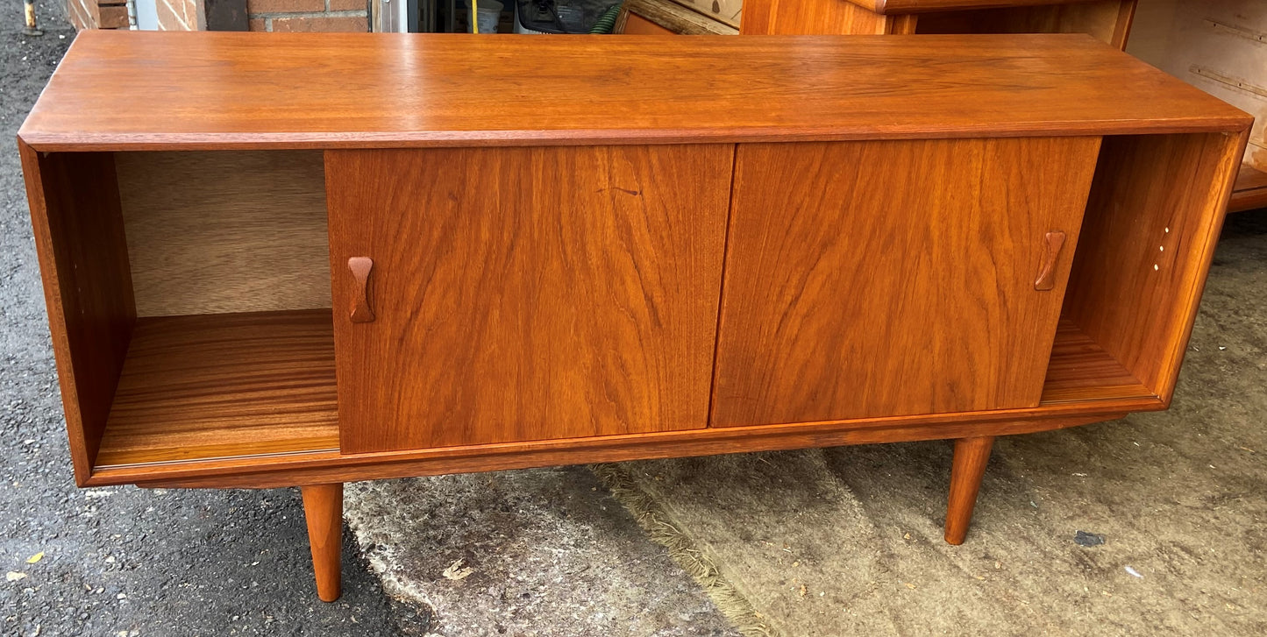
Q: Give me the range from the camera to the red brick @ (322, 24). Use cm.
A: Roughly 338.3 centimeters.
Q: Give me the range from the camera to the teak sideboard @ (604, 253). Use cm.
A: Roughly 237.1 centimeters.
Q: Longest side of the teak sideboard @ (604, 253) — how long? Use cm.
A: About 164.7 centimeters, I think.
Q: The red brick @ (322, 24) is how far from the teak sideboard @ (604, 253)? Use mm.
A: 1253 millimeters or so.
